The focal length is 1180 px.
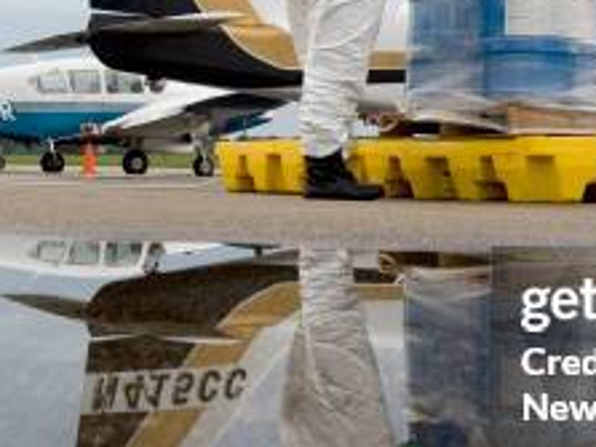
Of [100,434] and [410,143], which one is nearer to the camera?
[100,434]

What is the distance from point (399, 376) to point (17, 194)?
608 centimetres

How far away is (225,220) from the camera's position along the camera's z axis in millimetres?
4677

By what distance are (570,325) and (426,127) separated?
5081mm

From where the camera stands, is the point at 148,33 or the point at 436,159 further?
the point at 148,33

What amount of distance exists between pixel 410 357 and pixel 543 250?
5.05ft

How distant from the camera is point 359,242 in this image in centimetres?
352

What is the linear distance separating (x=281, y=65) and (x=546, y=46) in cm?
625

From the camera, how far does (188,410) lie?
1.33 m

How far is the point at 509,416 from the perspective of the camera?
51.0 inches

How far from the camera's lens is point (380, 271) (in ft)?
8.84

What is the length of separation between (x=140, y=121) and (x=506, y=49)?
1682 centimetres

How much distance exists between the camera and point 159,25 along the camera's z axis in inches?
456

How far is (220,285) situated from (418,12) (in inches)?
185

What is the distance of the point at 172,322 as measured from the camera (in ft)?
6.45

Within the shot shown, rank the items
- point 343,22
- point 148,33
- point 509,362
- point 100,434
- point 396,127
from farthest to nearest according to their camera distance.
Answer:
1. point 148,33
2. point 396,127
3. point 343,22
4. point 509,362
5. point 100,434

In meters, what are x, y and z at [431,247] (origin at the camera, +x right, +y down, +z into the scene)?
(0.38, 0.07, 3.32)

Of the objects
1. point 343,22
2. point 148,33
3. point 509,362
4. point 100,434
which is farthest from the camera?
point 148,33

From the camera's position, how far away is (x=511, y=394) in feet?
4.55

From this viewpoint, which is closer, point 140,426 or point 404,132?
point 140,426

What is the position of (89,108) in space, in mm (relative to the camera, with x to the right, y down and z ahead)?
(-4398, -2435, 25096)

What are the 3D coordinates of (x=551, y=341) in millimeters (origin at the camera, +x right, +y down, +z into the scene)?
(368, 170, 1708)

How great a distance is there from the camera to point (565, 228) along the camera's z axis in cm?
400
